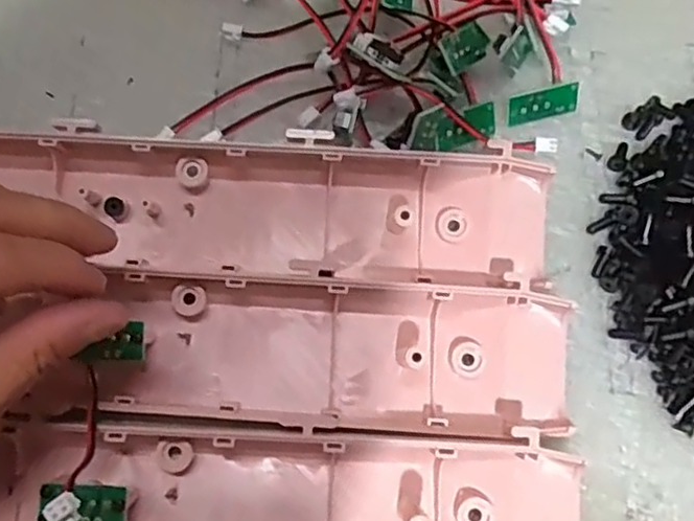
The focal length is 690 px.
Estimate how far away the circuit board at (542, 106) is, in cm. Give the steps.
Edge pixels: (507, 111), (578, 94)
Real size ≈ 3.1 cm
Size in pixels = sqrt((578 - 507)^2 + (111 - 94)^2) = 73 px
Distance = focal length * real size / size in pixels = 690 * 3.1 / 73 = 29.3 cm
